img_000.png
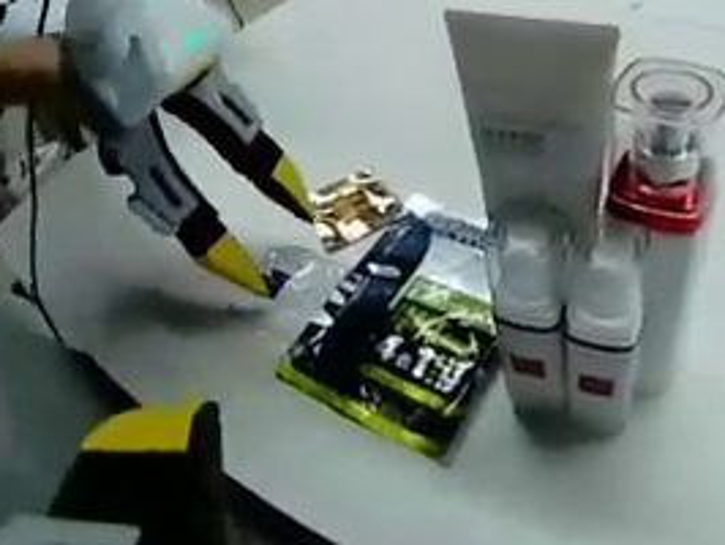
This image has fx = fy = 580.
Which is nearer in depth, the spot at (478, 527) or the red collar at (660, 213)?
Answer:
the red collar at (660, 213)
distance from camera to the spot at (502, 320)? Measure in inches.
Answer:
approx. 8.6 inches
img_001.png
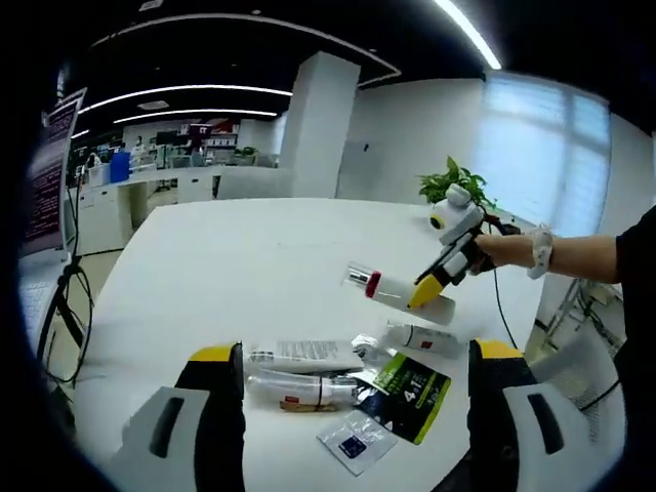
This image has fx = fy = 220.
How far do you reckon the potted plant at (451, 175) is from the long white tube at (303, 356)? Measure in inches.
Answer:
approx. 40.9 inches
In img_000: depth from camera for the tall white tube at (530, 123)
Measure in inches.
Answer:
approx. 7.3 inches
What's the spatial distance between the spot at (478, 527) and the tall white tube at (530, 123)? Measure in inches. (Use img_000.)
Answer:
approx. 7.0 inches
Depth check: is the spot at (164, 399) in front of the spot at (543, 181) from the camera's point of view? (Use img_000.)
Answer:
no
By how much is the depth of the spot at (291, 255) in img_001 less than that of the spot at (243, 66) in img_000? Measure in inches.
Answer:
4.1 inches
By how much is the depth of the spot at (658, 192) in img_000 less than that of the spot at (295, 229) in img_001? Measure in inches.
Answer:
20.5 inches
